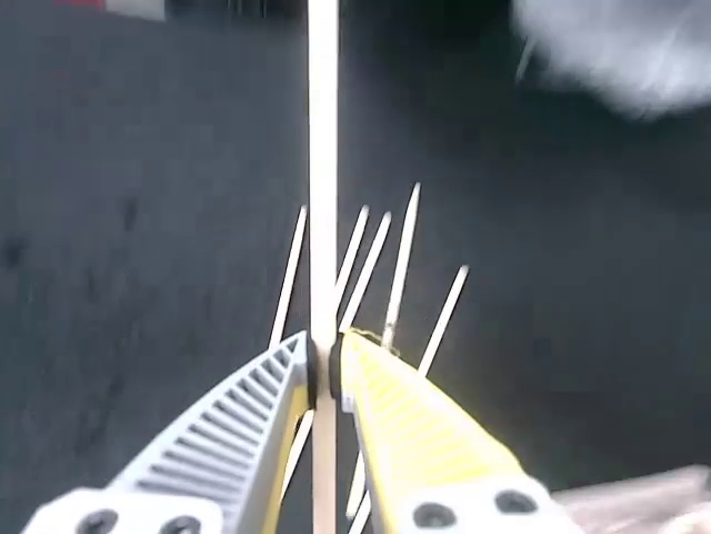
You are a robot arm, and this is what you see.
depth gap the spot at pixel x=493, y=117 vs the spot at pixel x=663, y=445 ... 7.0 cm.
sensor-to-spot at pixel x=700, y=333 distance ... 31.1 cm.
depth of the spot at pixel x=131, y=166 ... 32.9 cm.
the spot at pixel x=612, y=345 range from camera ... 30.5 cm.
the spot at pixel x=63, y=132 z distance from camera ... 33.7 cm.
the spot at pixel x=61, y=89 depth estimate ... 34.9 cm.
